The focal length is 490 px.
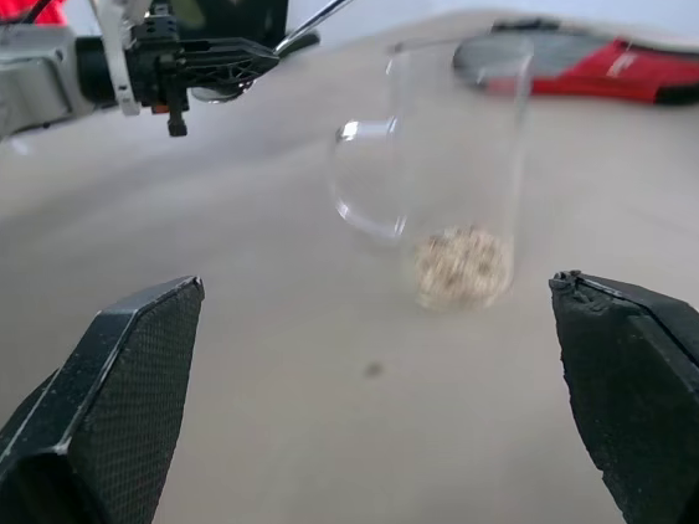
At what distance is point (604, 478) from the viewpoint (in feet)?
0.27

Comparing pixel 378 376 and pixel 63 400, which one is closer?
pixel 63 400

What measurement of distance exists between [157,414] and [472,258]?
22.1 cm

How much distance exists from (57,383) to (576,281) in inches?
3.49

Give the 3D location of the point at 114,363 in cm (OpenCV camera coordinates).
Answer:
(-3.1, 1.3, 6.3)

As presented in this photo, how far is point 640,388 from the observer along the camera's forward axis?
0.07 m

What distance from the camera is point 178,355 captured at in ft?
0.27

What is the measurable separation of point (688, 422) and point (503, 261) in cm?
21.0

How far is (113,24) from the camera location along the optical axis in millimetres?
328

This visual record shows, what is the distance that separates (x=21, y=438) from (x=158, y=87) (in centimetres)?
35.2

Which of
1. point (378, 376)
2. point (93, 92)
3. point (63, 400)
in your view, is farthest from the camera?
point (93, 92)

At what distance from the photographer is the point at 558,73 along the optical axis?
18.37 inches

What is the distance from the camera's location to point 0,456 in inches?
2.16

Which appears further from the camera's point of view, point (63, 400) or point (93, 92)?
point (93, 92)

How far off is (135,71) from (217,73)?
0.06 metres

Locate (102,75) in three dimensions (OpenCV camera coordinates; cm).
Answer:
(-18.1, -13.7, 34.8)

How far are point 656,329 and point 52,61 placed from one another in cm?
39.4

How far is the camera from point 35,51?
32.8 cm

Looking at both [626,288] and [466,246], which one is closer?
[626,288]

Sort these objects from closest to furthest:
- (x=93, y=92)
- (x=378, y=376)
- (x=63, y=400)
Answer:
(x=63, y=400), (x=378, y=376), (x=93, y=92)

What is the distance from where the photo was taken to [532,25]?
0.61m

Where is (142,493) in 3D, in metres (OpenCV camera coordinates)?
(-0.030, 0.033, 0.069)

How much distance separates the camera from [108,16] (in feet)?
1.07
